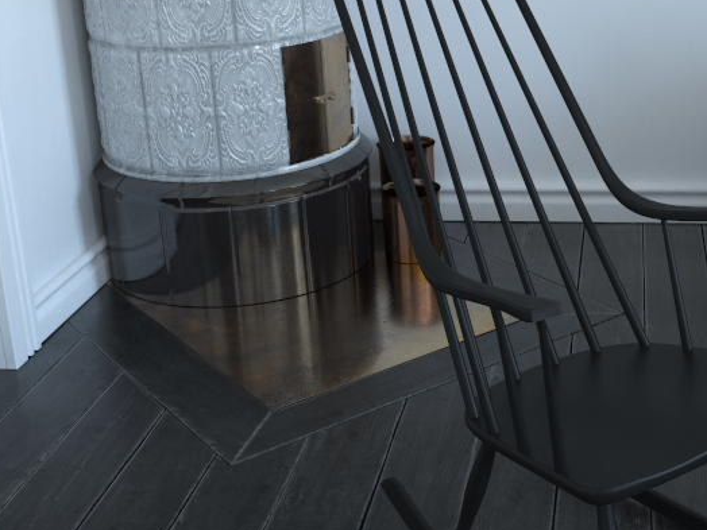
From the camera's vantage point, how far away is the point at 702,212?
1.87m

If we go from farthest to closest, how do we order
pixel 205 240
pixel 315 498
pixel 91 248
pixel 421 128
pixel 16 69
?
pixel 421 128 > pixel 91 248 > pixel 205 240 > pixel 16 69 > pixel 315 498

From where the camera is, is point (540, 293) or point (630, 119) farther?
point (630, 119)

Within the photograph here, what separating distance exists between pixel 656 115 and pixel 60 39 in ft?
5.50

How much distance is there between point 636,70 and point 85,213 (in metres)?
1.60

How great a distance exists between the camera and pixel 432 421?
8.24 ft

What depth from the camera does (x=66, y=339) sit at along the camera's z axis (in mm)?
3045

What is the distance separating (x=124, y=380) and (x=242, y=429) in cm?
39

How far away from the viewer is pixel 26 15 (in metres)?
2.92

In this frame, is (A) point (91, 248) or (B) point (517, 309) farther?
(A) point (91, 248)

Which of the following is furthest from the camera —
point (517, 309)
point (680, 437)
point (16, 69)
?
point (16, 69)

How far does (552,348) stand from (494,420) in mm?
293

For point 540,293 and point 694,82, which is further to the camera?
point 694,82

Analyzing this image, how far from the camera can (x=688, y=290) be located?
3035 mm

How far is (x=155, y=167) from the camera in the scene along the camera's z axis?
10.1 ft

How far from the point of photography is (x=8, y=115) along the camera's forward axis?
286cm

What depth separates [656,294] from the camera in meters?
3.03

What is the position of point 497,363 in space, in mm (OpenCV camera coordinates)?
(332, 226, 2746)

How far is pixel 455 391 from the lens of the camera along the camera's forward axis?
2626mm

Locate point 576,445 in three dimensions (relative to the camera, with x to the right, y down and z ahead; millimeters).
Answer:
(312, 252, 1664)

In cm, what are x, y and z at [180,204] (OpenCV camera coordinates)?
(-44, -16, 306)

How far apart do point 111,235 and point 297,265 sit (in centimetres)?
52

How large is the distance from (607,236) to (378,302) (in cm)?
78
